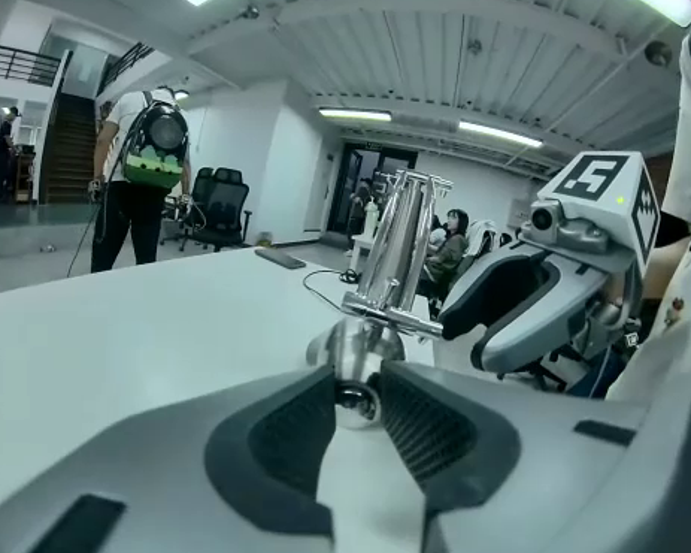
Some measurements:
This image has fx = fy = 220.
The spot at (344, 220) has a depth from the camera of 5.12 meters.
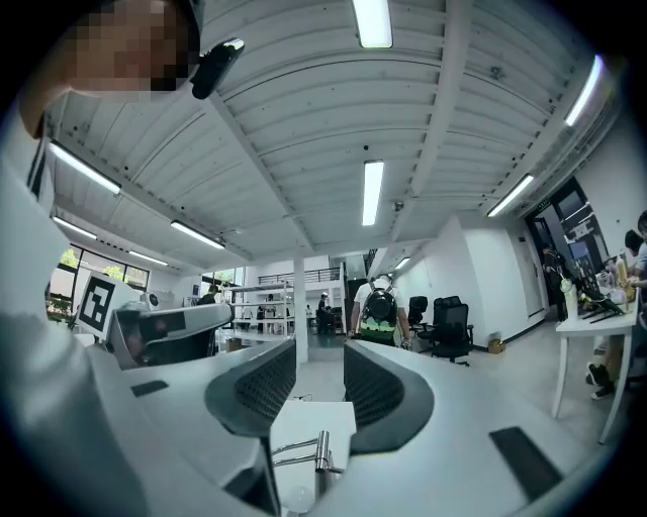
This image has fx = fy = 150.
The spot at (265, 220) has a depth from the camera of 2.90 meters.
